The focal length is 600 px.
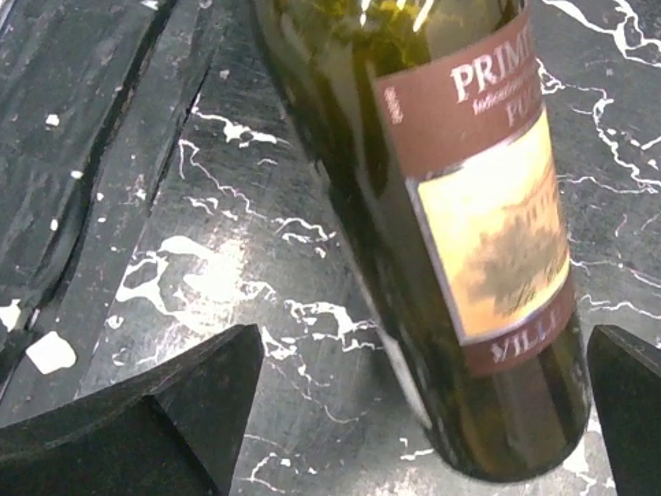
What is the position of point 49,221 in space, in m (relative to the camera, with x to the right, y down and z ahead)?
(-0.135, -0.013, 0.317)

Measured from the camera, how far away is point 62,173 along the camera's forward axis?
319 millimetres

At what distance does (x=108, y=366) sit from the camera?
0.993 feet

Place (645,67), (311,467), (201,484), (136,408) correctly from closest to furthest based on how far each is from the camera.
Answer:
1. (136,408)
2. (201,484)
3. (311,467)
4. (645,67)

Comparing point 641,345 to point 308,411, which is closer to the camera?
point 641,345

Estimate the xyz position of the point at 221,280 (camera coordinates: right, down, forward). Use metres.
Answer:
(-0.052, 0.016, 0.306)

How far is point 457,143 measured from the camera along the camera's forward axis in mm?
145

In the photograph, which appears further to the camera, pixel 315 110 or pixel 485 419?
pixel 485 419

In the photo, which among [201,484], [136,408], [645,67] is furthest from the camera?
[645,67]

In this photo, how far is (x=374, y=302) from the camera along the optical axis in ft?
0.639

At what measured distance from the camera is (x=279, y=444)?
0.294 meters

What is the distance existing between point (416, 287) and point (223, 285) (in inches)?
6.03

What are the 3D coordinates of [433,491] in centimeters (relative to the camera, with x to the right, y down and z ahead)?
(5.1, 12.1, 28.8)

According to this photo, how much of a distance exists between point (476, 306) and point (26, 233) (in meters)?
0.239

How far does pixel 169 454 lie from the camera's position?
4.11 inches

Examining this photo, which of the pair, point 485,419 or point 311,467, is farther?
point 311,467

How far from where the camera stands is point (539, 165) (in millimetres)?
158

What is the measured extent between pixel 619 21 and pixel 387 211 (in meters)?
0.248

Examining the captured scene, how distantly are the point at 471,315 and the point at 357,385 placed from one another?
0.135 meters

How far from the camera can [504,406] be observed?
0.193 meters

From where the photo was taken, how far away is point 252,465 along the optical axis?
29.4 centimetres

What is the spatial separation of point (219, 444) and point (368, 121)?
81mm

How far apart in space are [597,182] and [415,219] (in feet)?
0.636
